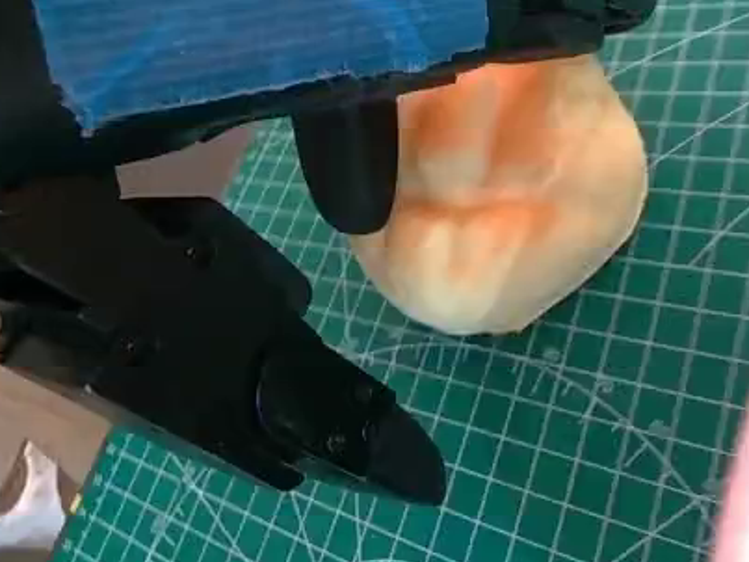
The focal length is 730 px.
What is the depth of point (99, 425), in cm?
71.7
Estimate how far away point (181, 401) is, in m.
0.082
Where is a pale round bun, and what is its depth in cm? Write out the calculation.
Location: (506, 198)
Endpoints: (366, 271), (629, 111)
Size in pixels = sqrt((629 - 366)^2 + (271 - 111)^2) = 308 px
Physical size ≈ 6.8 cm
Depth = focal length * physical size / size in pixels = 730 * 6.8 / 308 = 16.1 cm
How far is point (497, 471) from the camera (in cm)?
17.1
